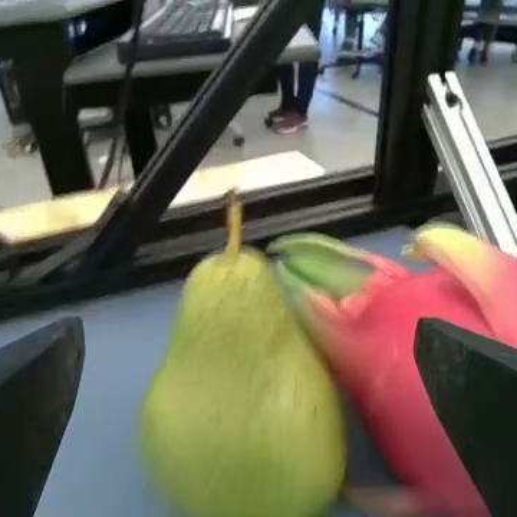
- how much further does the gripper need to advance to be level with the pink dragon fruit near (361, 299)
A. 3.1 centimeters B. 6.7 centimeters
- B
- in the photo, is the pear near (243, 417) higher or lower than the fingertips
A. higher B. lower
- B
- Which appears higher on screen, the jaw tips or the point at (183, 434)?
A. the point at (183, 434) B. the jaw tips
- B
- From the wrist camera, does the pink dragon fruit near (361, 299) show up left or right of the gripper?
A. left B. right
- B
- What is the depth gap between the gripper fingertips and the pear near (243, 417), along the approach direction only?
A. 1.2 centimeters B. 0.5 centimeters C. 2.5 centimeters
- C
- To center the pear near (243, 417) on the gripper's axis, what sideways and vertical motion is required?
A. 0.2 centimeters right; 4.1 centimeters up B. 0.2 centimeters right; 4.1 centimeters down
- B
